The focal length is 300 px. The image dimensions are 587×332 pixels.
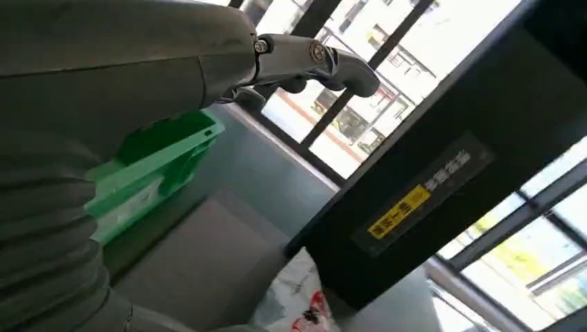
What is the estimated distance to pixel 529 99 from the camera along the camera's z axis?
26.4 cm

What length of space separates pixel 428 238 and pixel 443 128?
4.76 inches

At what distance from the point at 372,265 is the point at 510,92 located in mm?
229

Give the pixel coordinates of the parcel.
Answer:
(298, 304)

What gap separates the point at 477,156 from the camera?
0.943ft

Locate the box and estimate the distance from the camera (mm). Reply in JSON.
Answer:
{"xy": [156, 162], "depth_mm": 263}

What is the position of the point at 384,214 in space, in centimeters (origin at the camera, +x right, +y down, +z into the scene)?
(9.6, 5.3, 32.9)

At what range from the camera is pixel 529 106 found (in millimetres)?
265

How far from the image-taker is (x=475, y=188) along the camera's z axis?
0.970 ft

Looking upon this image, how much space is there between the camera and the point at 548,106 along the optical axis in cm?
26.1

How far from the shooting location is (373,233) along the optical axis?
339 mm

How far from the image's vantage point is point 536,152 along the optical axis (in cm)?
27.3

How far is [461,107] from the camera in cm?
28.1

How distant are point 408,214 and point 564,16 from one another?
0.714ft

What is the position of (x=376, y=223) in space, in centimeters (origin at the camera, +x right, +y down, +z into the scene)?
(8.8, 6.4, 33.5)

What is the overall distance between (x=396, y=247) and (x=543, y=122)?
18.6cm
